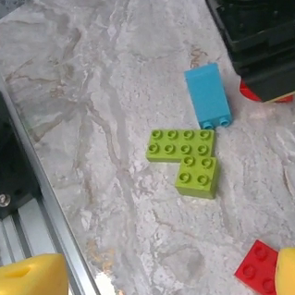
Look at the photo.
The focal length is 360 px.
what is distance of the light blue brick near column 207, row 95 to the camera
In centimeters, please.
About 33.6 centimeters from the camera.

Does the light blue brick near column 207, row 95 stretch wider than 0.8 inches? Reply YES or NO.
YES.

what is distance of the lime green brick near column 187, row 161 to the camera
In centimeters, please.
Its depth is about 32.1 centimeters.

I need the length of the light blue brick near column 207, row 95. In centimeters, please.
My estimate is 5.9 centimeters.

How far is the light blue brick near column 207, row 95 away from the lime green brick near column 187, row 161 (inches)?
2.5 inches or so.

